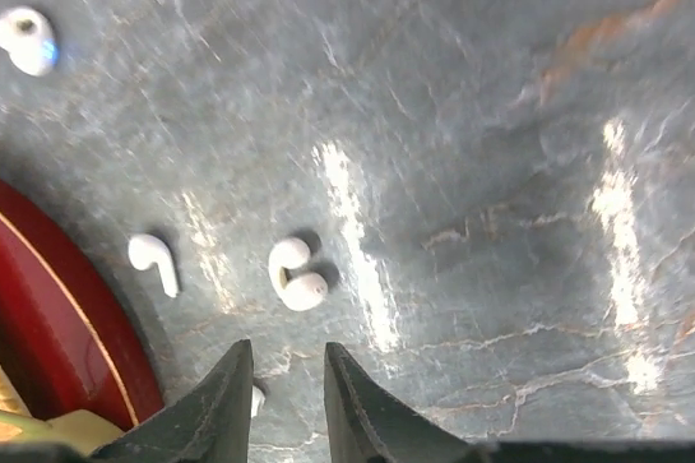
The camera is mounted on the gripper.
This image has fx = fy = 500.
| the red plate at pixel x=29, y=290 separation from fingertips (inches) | 7.7 |
